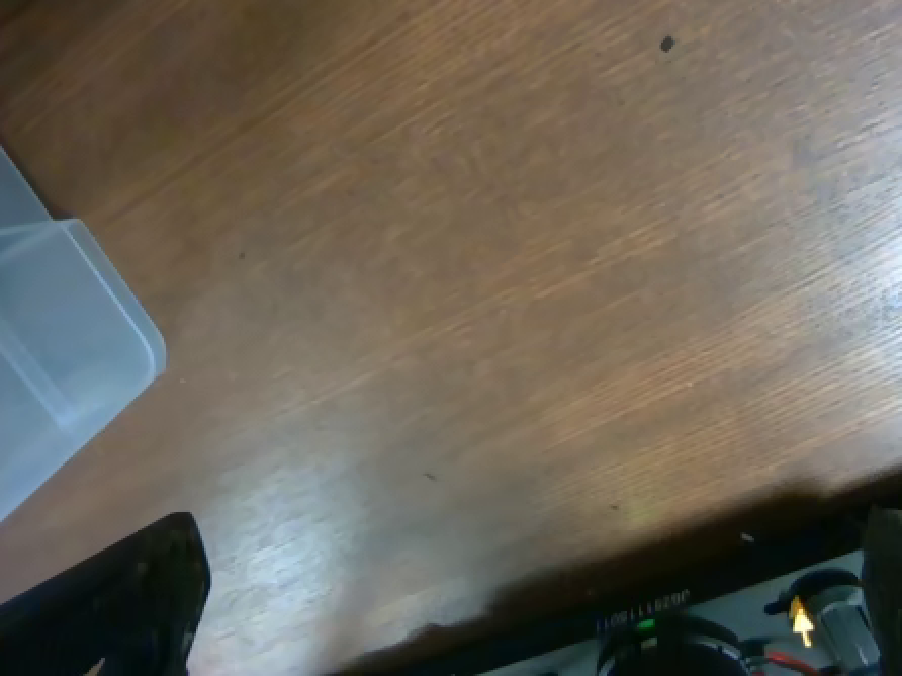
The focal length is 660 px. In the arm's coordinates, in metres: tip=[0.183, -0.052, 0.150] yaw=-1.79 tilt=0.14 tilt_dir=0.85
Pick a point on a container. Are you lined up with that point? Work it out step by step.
Container: at (21, 341)
Where the gripper would land: (575, 251)
Error right in the picture ≈ -0.246 m
Error up in the picture ≈ -0.051 m
Picture right, in the arm's axes = (cos(yaw), sin(yaw)) = (cos(-1.79), sin(-1.79)) = (-0.217, -0.976)
Picture up, in the arm's axes = (-sin(yaw), cos(yaw)) = (0.976, -0.217)
Move = error right × picture right + error up × picture up = -0.246 × (-0.217, -0.976) + (-0.051) × (0.976, -0.217) = (0.004, 0.251) m
Target = tip + move = (0.183, -0.052) + (0.004, 0.251) = (0.187, 0.199) m
Length of the move = √(0.004² + 0.251²) = 0.251 m
Lined up (within 0.02 m)? 0.251 ≥ 0.02, so no
